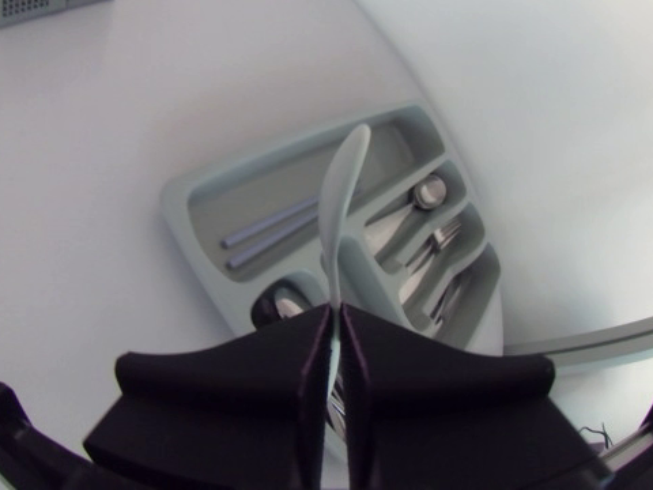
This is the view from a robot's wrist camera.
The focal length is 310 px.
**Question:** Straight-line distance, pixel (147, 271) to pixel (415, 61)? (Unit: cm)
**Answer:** 58.6 cm.

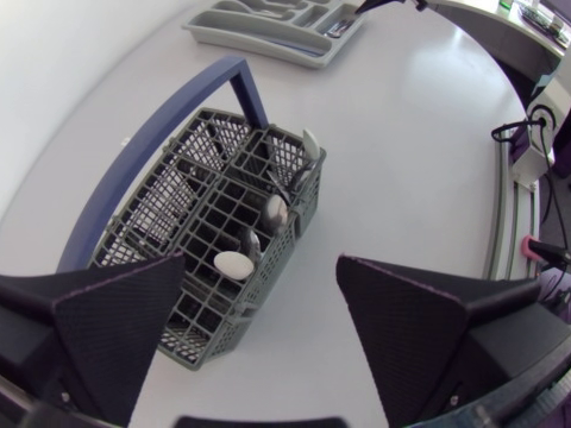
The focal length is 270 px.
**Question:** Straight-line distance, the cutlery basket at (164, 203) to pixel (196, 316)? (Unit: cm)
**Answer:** 10.5 cm.

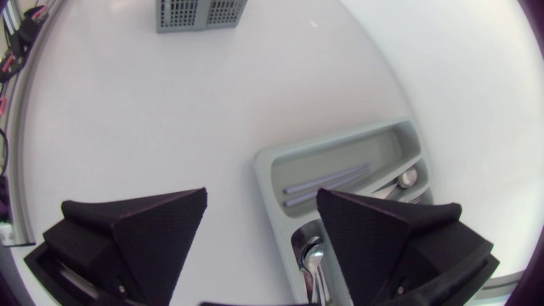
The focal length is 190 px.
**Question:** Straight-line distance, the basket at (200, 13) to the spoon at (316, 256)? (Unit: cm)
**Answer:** 37.3 cm.

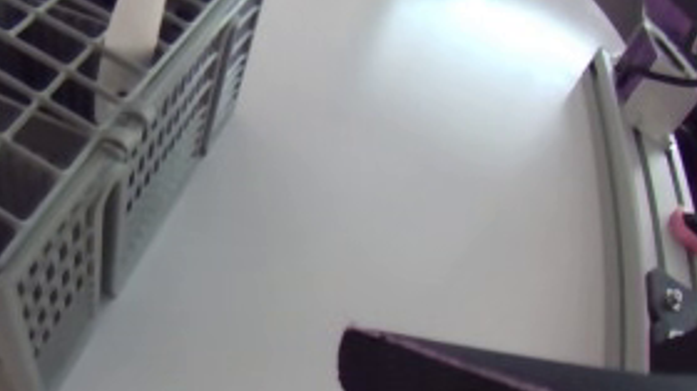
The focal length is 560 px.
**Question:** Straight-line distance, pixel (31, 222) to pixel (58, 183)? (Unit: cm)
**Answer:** 1.3 cm.

